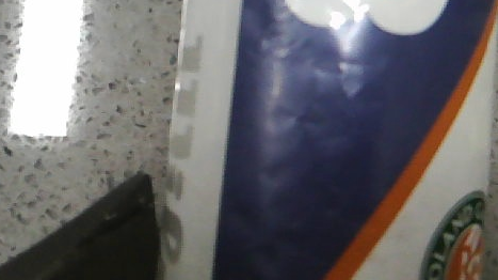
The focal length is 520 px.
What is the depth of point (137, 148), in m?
0.149
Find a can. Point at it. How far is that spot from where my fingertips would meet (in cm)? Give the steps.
Where the fingertips would meet: at (341, 206), depth ≈ 11.7 cm
Can: at (327, 176), depth ≈ 7.9 cm
Ahead = object depth - fingertip depth = 7.9 - 11.7 = -3.8 cm
Right of the fingertips ≈ -0.3 cm
Down from the fingertips ≈ -1.5 cm
Distance = √(ahead² + right² + down²) = √((-3.8)² + (-0.3)² + (-1.5)²) = 4.1 cm
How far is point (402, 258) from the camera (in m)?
0.082
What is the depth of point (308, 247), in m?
0.080
